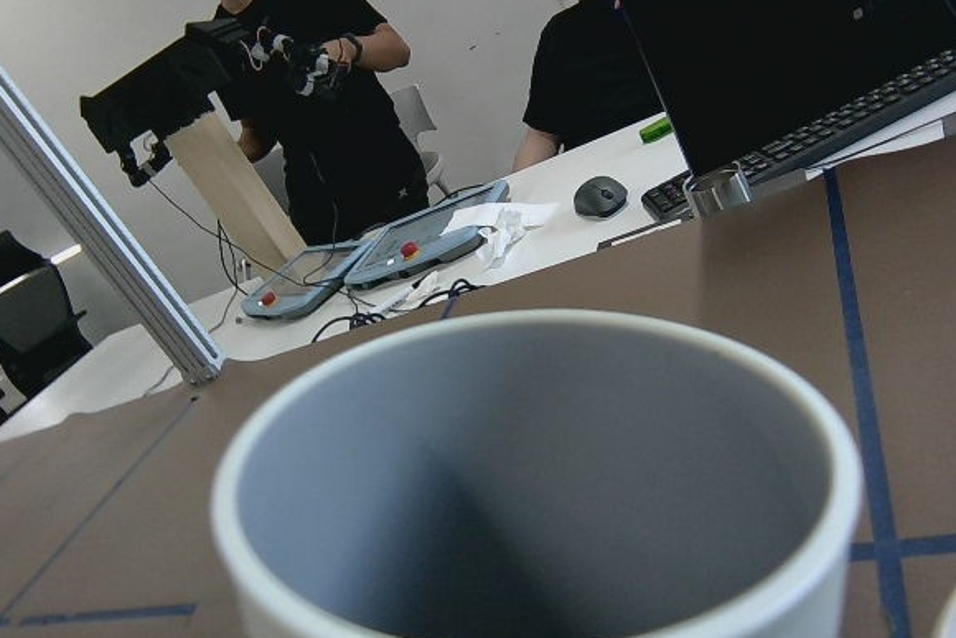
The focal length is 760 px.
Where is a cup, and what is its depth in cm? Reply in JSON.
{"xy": [521, 495], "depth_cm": 14.4}
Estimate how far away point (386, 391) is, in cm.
13.1
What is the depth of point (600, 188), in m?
1.13
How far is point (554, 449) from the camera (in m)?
0.14
